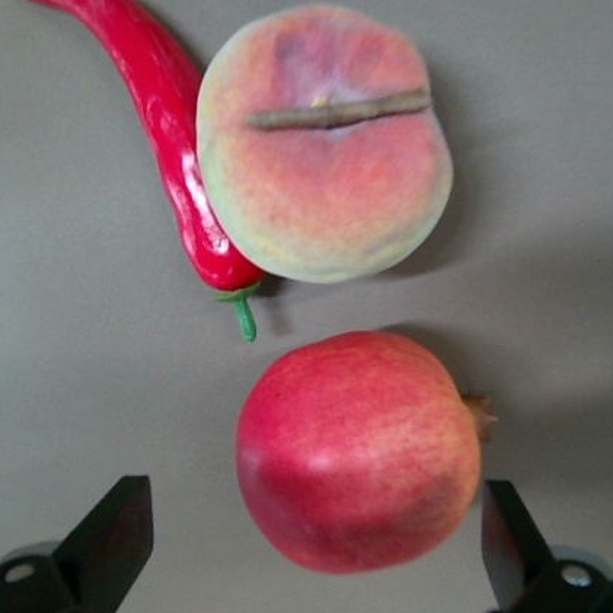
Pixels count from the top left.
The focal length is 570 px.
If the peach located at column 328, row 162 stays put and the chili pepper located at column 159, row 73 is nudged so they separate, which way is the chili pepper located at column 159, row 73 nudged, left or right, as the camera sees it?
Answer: left
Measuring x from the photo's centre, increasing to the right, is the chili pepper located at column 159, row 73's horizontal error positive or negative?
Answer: negative
